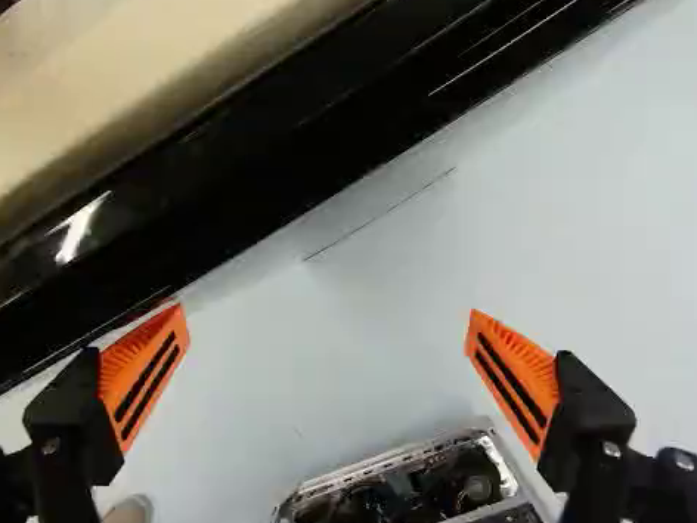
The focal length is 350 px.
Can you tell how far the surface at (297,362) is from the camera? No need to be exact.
0.94 m
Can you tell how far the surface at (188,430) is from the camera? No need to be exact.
0.97 m
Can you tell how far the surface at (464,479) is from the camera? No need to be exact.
0.79 m
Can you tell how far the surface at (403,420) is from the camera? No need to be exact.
0.93 m
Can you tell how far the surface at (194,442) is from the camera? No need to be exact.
0.97 m
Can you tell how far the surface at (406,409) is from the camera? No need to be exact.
0.93 m
